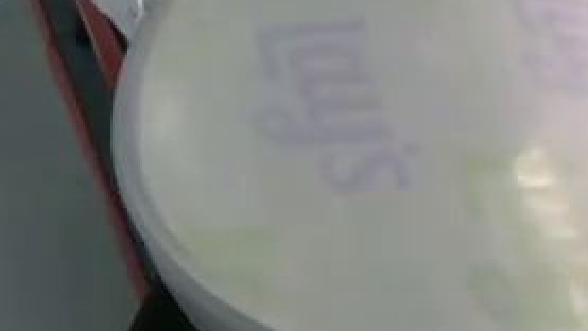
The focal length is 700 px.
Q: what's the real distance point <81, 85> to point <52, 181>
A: 0.18 m
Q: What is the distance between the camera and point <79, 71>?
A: 1.32 m
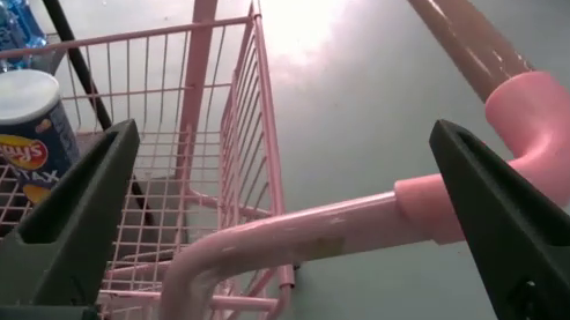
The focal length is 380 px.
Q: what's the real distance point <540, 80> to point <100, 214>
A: 0.18 m
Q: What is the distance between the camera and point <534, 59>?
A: 1.78 m
